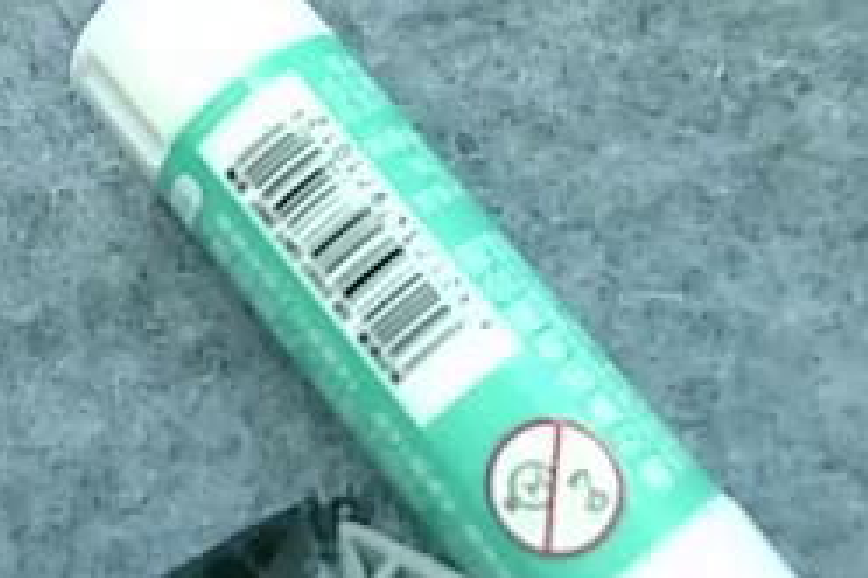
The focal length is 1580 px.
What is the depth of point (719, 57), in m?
0.133
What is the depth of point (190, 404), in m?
0.140
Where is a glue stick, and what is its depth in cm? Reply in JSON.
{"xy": [477, 380], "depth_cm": 11.8}
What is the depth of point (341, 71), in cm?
12.7
